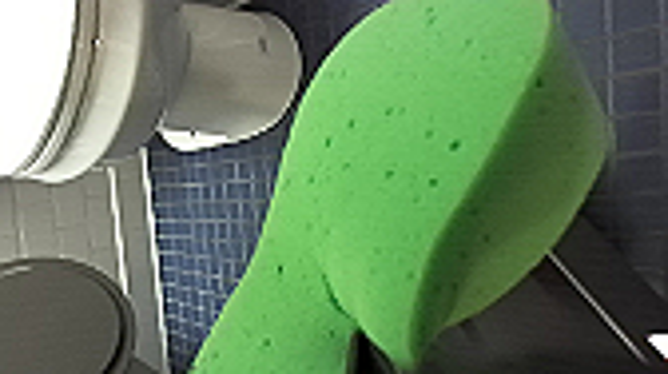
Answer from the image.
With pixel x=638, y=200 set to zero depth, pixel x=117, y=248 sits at 60.8 cm.
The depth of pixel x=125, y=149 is 53.4 cm.
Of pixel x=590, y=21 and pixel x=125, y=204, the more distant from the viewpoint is pixel x=125, y=204.
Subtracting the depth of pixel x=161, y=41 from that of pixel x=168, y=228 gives 65.7 cm.
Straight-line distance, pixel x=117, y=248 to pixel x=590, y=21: 123.1 cm.
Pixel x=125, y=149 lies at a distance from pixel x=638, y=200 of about 73.1 cm.
